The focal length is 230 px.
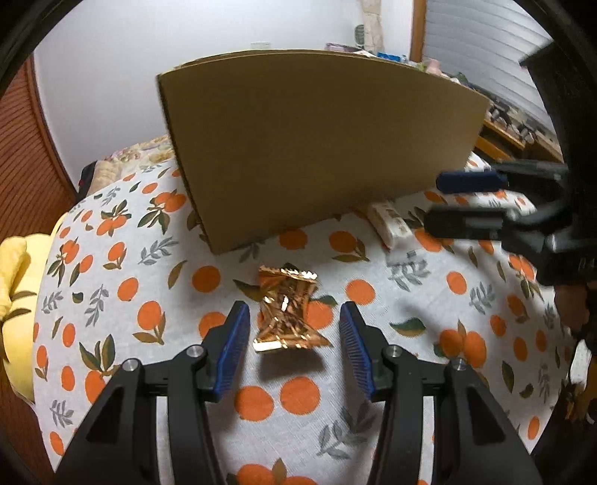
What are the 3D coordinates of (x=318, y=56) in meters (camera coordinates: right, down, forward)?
(0.010, -0.089, 0.080)

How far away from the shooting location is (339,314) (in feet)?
0.403

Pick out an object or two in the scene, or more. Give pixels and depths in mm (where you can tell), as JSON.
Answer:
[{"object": "white bar", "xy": [390, 222], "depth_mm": 159}, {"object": "orange-print tablecloth", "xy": [123, 261], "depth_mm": 151}, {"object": "yellow plush toy", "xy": [15, 299]}, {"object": "crumpled copper foil snack", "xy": [287, 313], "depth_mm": 115}]

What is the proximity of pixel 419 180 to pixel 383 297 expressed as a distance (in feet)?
0.436

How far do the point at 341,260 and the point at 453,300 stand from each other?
8.9 centimetres

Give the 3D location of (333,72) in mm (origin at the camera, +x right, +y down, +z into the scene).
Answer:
(18, -87, 89)

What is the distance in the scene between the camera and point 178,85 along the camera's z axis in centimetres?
6.8

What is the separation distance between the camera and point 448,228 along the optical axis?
98 millimetres

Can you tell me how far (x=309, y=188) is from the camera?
14.6 cm

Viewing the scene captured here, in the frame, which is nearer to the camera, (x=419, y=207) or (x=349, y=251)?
(x=349, y=251)

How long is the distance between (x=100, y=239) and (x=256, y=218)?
171 mm

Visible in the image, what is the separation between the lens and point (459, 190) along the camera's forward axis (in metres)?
0.140

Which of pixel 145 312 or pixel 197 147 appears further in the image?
pixel 145 312

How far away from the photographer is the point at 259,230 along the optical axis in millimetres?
157

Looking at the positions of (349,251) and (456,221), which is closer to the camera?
(456,221)

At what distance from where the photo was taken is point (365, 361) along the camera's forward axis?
0.242 ft

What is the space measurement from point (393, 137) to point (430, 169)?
8.3 centimetres

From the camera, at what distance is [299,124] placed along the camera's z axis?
0.350 ft
